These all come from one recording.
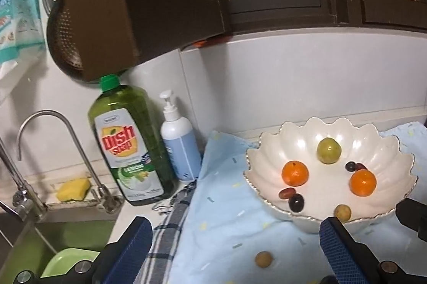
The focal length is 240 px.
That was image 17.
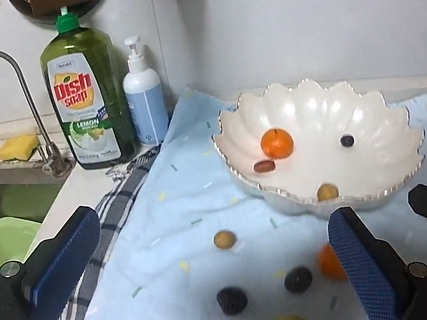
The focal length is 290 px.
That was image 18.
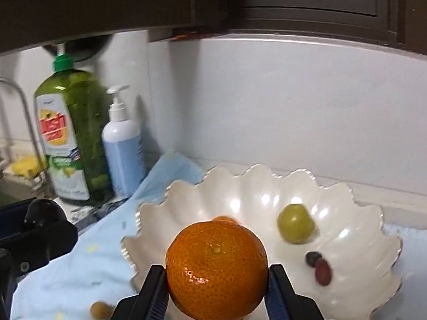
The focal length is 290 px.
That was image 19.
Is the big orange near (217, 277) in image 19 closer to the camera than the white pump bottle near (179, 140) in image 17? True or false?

True.

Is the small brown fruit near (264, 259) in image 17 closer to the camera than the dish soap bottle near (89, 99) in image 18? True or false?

True.

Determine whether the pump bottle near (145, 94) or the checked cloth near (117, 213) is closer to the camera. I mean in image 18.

checked cloth

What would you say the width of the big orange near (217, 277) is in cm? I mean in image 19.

4.3

